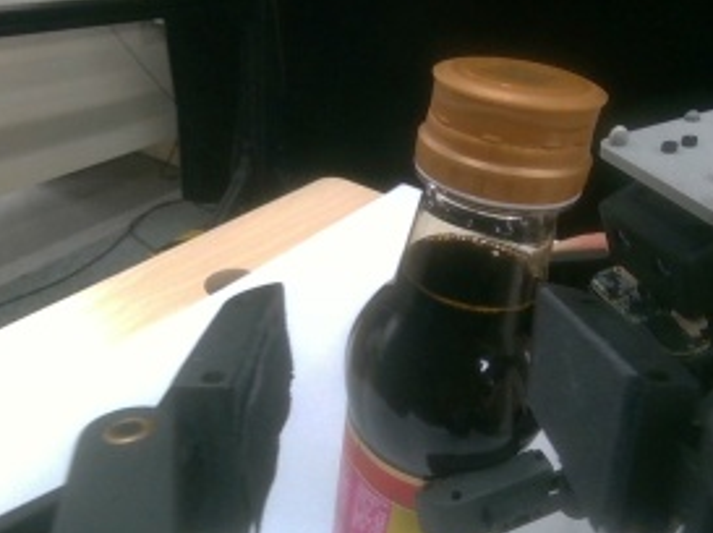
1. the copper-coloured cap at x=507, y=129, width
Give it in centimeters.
roughly 3.7 centimeters
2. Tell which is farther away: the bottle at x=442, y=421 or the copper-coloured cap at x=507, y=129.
It would be the bottle.
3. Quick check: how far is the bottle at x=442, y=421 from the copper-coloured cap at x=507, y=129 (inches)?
Close to 3.1 inches.
